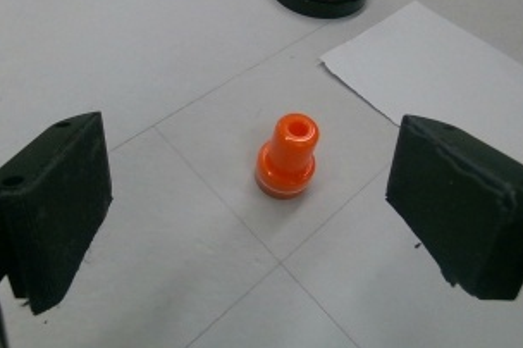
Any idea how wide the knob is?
2.4 cm
